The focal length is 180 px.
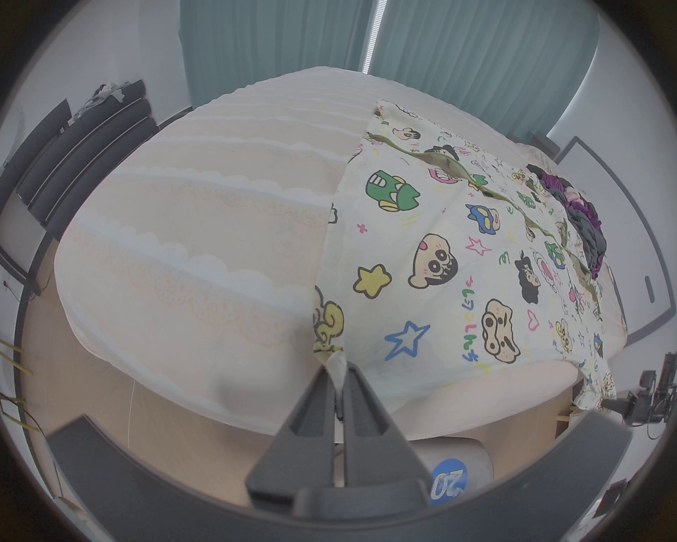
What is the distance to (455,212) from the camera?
0.488 ft

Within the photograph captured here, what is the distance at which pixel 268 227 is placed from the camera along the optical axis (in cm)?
11.4

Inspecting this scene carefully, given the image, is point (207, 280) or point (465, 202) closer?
point (207, 280)

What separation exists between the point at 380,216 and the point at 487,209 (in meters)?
0.138

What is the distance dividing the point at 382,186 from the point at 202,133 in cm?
24.5

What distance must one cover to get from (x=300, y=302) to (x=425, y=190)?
15.5 cm

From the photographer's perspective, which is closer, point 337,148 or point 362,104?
point 337,148

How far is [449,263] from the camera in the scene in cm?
12.0

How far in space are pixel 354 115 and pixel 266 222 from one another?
0.896 ft

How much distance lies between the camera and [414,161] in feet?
0.616

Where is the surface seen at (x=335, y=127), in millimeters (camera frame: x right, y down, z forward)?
(-2, -193, 209)

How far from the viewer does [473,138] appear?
0.376m

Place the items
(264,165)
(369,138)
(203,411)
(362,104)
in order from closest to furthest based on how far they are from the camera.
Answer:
(203,411) → (264,165) → (369,138) → (362,104)

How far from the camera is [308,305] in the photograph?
0.095 m

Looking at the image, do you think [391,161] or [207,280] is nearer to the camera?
[207,280]

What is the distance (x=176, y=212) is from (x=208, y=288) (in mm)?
75

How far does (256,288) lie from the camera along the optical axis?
94mm

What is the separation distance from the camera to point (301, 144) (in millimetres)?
173

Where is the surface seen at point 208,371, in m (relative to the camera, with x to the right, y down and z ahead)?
(-0.064, 0.050, 0.072)

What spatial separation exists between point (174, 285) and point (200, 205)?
0.066 meters

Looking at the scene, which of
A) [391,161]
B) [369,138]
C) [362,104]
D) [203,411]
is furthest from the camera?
[362,104]

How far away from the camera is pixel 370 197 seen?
141 mm

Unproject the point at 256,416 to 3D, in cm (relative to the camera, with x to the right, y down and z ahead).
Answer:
(-3.9, 7.0, 6.8)
